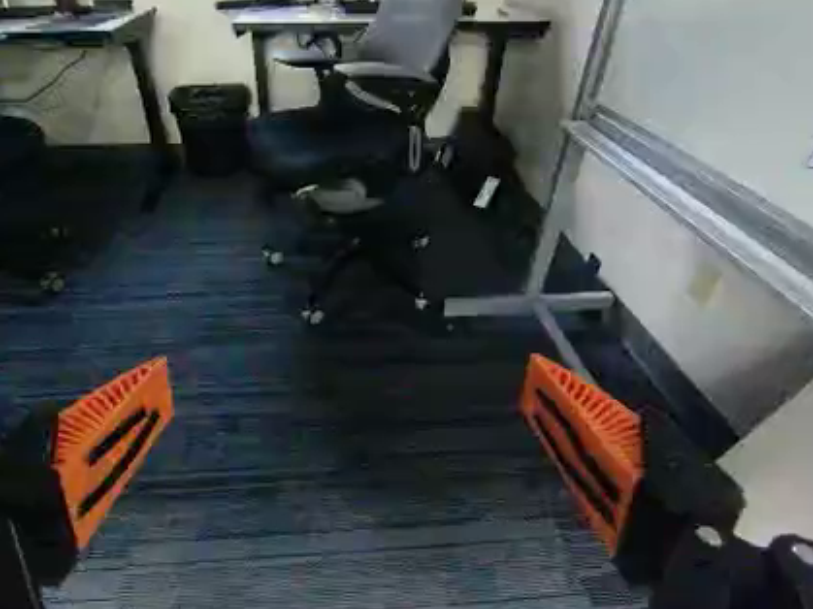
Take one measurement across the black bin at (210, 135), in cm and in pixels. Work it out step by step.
Physical size ≈ 44.0 cm
Edge pixels: (210, 84), (210, 175)
Size in the image = 175 - 84 = 91 px
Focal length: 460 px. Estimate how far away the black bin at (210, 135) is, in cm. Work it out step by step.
Distance from the camera = focal length · physical size / size in the image = 460 · 44.0 / 91 = 222.4 cm
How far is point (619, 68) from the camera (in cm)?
97.0
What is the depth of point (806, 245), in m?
0.604
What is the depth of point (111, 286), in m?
1.646
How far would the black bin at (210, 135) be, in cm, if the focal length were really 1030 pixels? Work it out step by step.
Distance from the camera = focal length · physical size / size in the image = 1030 · 44.0 / 91 = 498.0 cm
